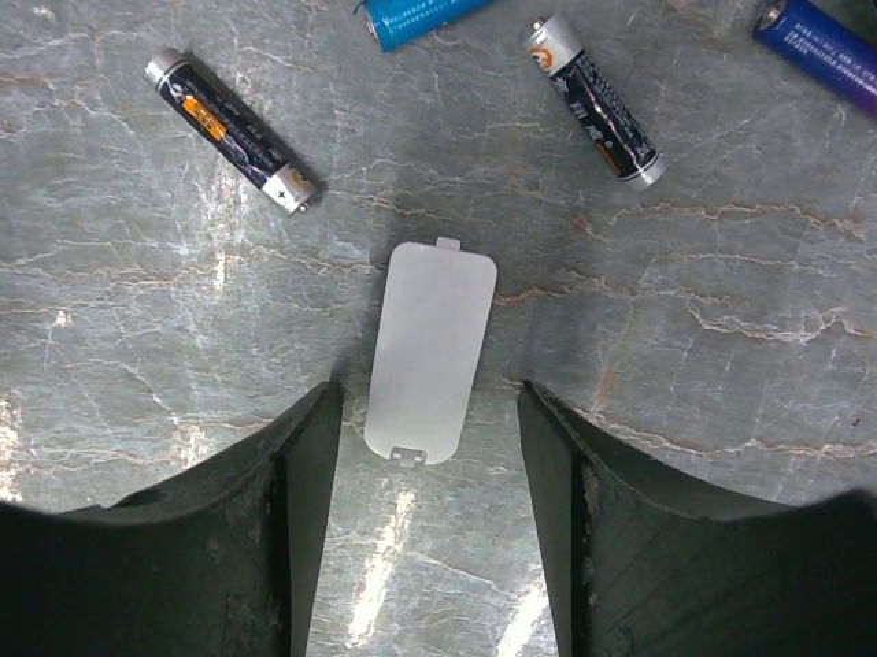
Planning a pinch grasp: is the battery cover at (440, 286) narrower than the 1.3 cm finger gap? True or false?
false
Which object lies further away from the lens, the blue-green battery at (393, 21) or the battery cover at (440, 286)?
battery cover
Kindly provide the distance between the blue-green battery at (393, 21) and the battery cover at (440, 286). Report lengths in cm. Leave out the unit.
6.1
